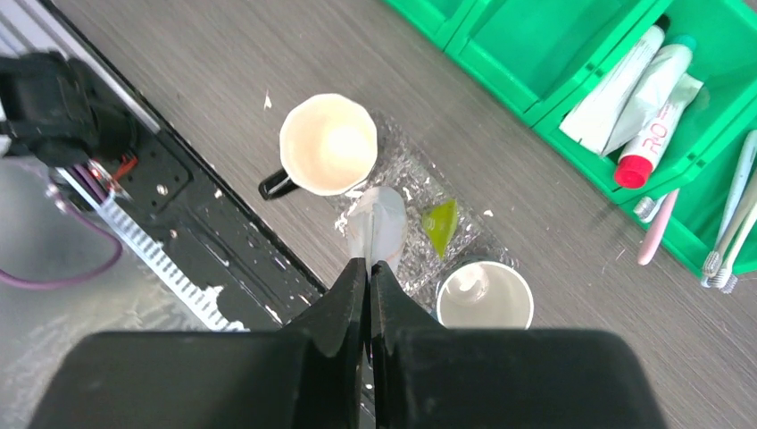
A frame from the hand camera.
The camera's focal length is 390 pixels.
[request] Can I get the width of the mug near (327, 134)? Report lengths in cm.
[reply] 8.3
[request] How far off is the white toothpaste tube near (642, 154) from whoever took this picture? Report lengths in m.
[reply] 0.353
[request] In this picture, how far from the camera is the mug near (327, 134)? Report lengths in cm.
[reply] 32.8
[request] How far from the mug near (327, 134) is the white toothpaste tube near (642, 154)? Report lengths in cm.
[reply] 28.9
